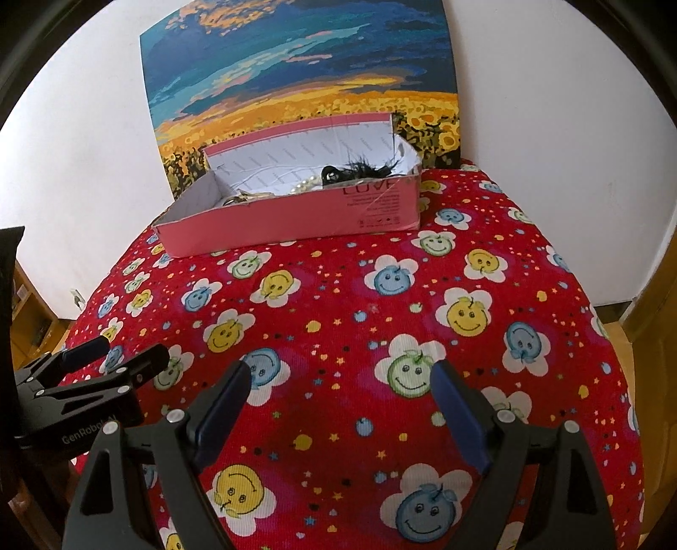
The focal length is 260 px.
What's the depth of point (444, 229) in this frame? Report lengths in centimeters. Tell me briefly.
Approximately 21.6 centimeters.
Which is farther out, point (282, 162) or point (274, 456)? Answer in a sentence.
Point (282, 162) is further.
What's the depth of point (474, 350) in this frame? Report lengths in centimeters. Tell me briefly.
Somewhere near 13.3 centimeters.
From the camera's point of view, is point (470, 468) more than 19 centimeters away?
no
Of point (524, 290) and point (436, 425), is the latter farther from the camera?
no
